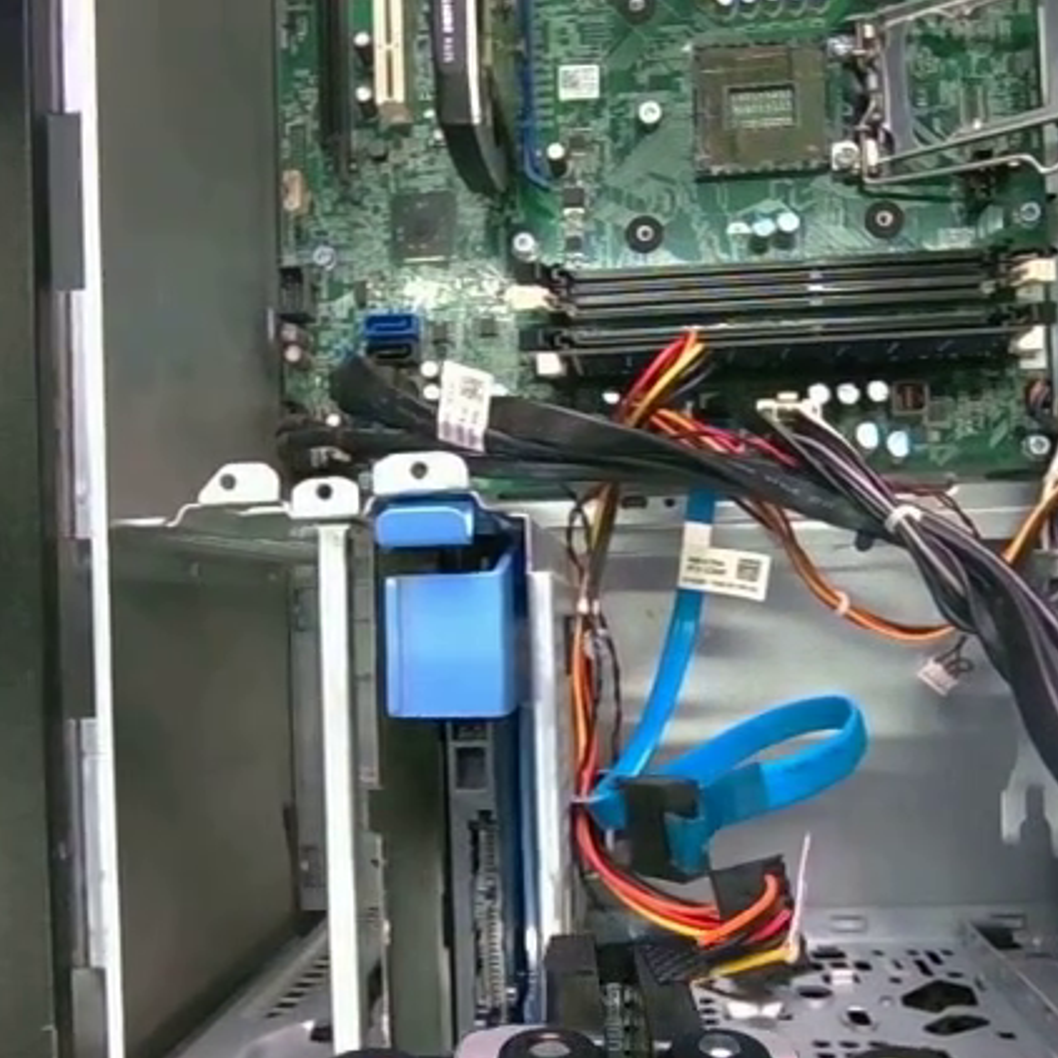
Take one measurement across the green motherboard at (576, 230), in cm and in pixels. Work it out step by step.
Real span ≈ 24.4 cm
Edge pixels: (282, 230), (1049, 230)
Span in pixels = 1049 - 282 = 767 px
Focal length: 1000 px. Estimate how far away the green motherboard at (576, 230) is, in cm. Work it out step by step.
Distance = focal length × real span / span in pixels = 1000 × 24.4 / 767 = 31.8 cm
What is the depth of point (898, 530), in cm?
24.3
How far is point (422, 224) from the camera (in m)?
0.32
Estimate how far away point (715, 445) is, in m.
0.27
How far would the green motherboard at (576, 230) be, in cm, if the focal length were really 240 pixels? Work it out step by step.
Distance = focal length × real span / span in pixels = 240 × 24.4 / 767 = 7.6 cm
